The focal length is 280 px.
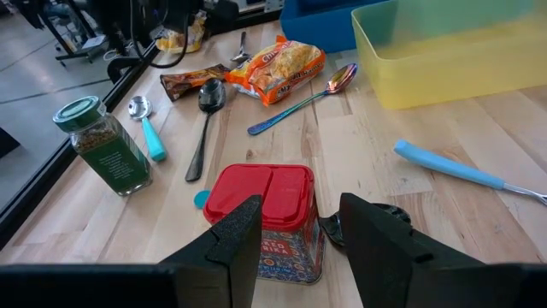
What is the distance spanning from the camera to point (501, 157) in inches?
9.54

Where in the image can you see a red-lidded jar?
(267, 213)

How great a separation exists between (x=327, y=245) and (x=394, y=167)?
0.103 m

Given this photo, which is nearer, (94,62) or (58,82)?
(58,82)

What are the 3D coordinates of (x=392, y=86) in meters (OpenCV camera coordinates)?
(0.127, -0.076, 0.300)

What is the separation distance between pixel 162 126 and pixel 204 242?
38.9 centimetres

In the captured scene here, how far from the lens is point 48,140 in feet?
8.144

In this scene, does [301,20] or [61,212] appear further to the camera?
[301,20]

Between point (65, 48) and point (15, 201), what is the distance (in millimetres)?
4634

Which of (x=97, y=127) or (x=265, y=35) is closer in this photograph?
(x=97, y=127)

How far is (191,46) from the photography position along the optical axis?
2.051 ft

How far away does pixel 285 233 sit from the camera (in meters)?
0.154

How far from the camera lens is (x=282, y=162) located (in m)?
0.301

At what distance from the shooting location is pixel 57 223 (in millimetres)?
311

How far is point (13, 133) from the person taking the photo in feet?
9.068

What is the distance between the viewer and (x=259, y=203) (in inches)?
3.81

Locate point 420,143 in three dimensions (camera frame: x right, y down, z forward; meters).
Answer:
(0.145, -0.014, 0.277)

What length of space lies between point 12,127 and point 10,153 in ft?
2.167
